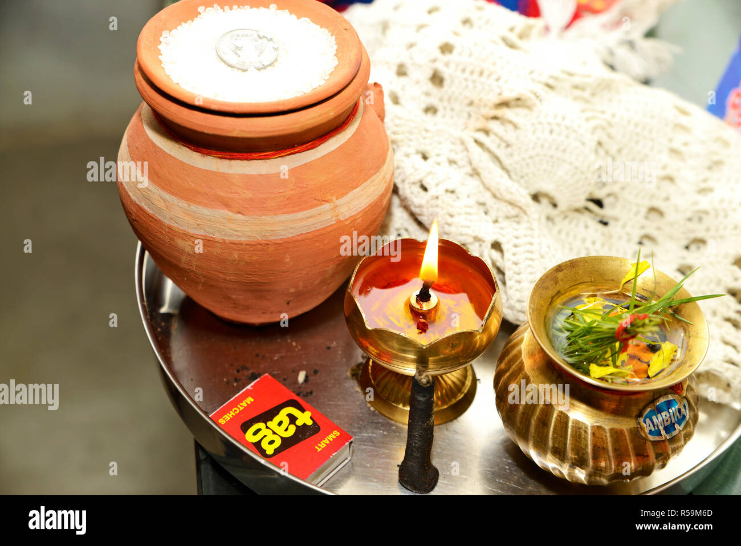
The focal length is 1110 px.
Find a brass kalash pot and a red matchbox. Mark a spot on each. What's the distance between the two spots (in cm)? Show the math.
Brass kalash pot: at (590, 403), depth ≈ 42.0 cm
Red matchbox: at (284, 430), depth ≈ 46.6 cm
Offset in the image plane ≈ 12.0 cm
Depth offset = 46.6 − 42.0 = 4.6 cm
Distance = √(offset in the image plane² + depth offset²) = √(12.0² + 4.6²) = 12.9 cm
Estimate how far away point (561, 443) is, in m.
0.425
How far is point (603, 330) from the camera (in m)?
0.415
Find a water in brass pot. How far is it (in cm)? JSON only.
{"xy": [622, 354], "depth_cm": 42.3}
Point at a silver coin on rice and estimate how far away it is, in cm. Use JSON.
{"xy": [247, 49], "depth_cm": 45.3}
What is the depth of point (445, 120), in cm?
55.3
